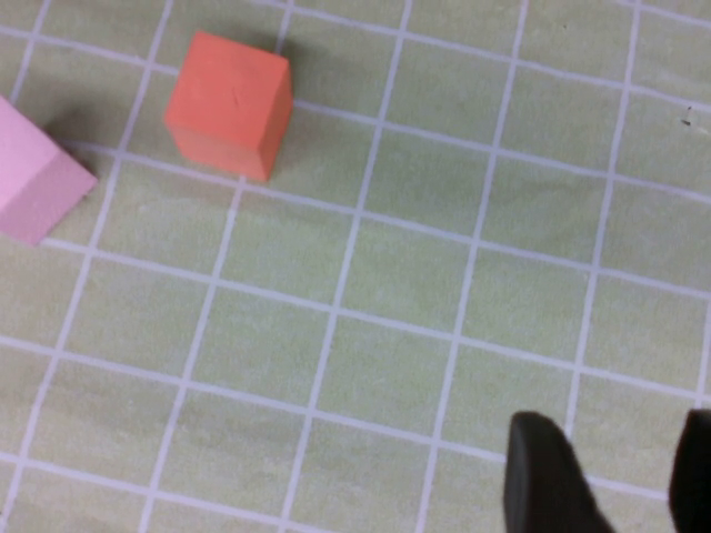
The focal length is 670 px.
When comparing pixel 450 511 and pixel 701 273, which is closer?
pixel 450 511

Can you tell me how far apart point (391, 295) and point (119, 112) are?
131 mm

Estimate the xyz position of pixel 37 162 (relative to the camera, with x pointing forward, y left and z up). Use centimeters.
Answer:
(22.7, 10.5, 4.0)

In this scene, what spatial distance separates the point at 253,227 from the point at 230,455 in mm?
87

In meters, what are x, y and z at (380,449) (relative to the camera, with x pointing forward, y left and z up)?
(0.249, -0.010, -0.061)

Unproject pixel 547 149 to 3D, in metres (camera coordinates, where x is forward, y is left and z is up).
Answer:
(0.278, -0.080, 0.055)

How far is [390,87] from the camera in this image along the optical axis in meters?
0.280

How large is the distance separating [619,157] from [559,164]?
0.083ft

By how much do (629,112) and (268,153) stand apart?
0.497 ft

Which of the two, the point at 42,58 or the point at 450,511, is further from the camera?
the point at 42,58

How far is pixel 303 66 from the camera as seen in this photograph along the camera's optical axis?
27.9cm

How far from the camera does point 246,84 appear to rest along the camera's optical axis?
237 mm

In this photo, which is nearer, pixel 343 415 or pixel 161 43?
pixel 343 415

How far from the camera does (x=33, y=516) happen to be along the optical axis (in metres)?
0.238

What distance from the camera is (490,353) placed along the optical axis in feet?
0.851

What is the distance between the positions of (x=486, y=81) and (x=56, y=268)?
18.7 cm

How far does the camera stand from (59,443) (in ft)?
0.799

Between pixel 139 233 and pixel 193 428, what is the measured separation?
77mm

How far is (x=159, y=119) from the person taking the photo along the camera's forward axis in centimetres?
27.1

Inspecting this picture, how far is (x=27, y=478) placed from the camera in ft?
0.790

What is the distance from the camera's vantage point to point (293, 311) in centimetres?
25.8
